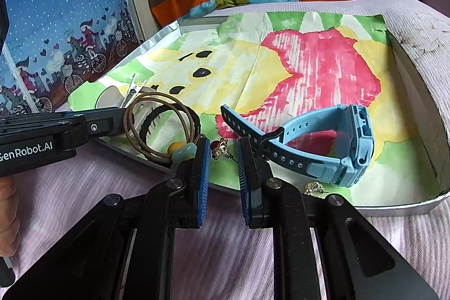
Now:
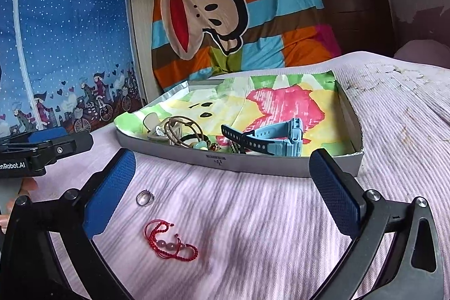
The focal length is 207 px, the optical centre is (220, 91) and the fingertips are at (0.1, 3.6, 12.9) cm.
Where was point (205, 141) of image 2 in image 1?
[195, 141]
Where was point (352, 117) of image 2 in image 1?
[423, 96]
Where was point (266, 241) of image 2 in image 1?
out of view
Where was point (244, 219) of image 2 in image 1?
out of view
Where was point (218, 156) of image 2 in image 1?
[216, 189]
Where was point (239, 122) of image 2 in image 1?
[253, 89]
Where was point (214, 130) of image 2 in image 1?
[214, 103]
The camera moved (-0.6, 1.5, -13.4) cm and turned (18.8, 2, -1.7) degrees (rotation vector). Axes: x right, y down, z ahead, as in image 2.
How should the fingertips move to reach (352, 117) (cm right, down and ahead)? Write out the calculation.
Same point in image 1: (423, 96)
Lens distortion: too large to triangulate
Depth by eye: about 24.6 cm
Right of the camera: about 18.6 cm
Down from the camera: about 3.6 cm
Offset = (right, down, depth) - fingertips = (18.6, 3.6, 24.6) - (0.1, 3.6, 12.9) = (18.5, 0.0, 11.7) cm
Between the fingers? no
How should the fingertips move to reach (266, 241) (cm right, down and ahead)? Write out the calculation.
Same point in image 1: out of view, so can't triangulate
Depth by eye: about 13.4 cm
Right of the camera: about 3.8 cm
Down from the camera: about 12.4 cm
Offset = (right, down, depth) - fingertips = (3.8, 12.4, 13.4) - (0.1, 3.6, 12.9) = (3.7, 8.8, 0.5) cm
Between the fingers? no
